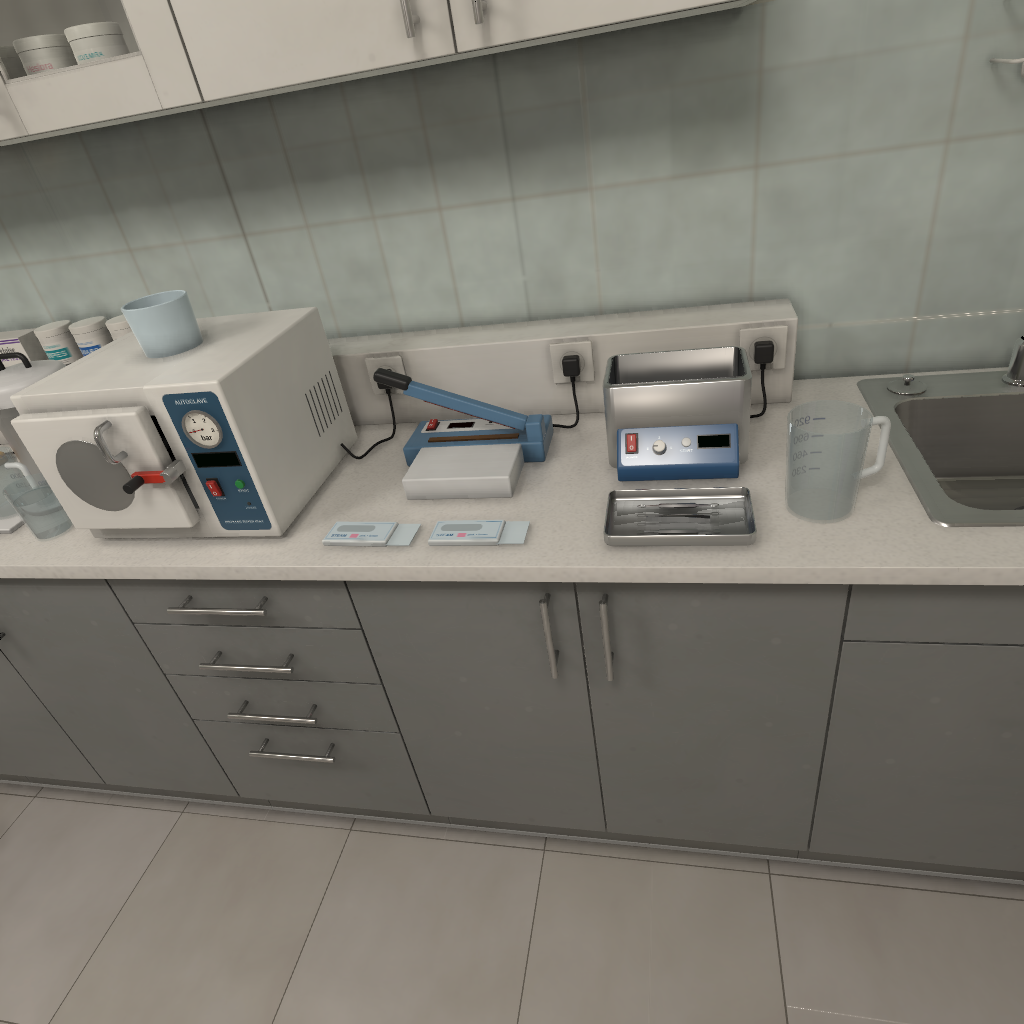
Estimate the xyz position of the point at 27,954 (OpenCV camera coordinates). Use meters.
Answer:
(-1.126, 1.029, 1.565)

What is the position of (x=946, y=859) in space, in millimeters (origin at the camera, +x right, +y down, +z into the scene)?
(824, 659, 1276)

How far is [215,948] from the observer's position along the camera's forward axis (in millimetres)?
1511

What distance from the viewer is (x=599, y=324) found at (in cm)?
135.9

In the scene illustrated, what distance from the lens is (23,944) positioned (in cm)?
158.6

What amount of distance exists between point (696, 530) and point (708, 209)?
0.652 metres

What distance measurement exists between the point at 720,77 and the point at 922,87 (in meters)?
0.323

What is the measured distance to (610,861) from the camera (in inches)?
60.64

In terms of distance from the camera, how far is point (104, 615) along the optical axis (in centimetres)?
134.5

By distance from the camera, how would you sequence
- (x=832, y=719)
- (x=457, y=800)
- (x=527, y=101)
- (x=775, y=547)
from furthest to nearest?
(x=457, y=800), (x=527, y=101), (x=832, y=719), (x=775, y=547)

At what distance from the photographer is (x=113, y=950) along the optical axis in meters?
1.542

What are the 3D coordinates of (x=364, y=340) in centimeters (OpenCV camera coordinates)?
(-33.0, -38.4, 150.7)

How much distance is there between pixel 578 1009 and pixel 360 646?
830 millimetres

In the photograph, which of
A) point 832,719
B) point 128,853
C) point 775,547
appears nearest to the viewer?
point 775,547

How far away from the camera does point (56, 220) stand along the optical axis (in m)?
1.523

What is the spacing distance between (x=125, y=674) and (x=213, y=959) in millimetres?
666

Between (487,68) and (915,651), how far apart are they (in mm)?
1208

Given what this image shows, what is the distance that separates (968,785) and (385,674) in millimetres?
1043

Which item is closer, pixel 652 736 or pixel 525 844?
pixel 652 736

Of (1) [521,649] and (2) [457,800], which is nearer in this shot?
(1) [521,649]

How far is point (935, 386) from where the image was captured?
128.1cm

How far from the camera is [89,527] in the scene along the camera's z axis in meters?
1.208

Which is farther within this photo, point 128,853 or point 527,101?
point 128,853
